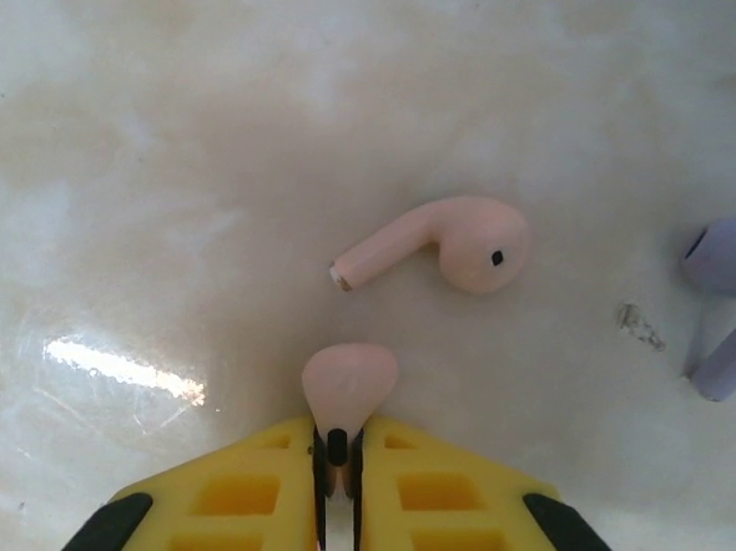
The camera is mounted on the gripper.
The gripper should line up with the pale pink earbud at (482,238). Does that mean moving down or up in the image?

Up

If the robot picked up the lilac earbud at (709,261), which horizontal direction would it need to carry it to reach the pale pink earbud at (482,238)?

Left

